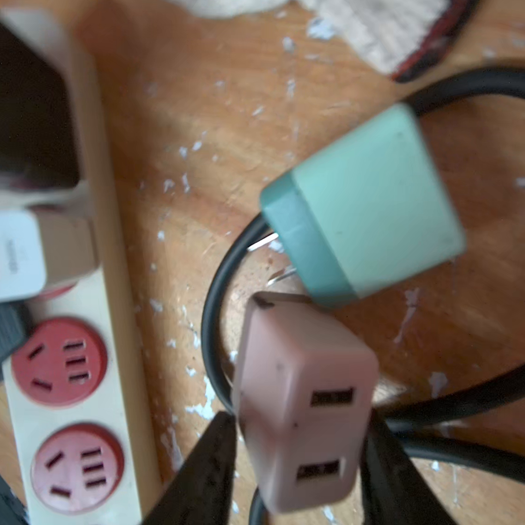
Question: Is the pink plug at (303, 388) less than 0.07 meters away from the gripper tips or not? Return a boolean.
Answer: true

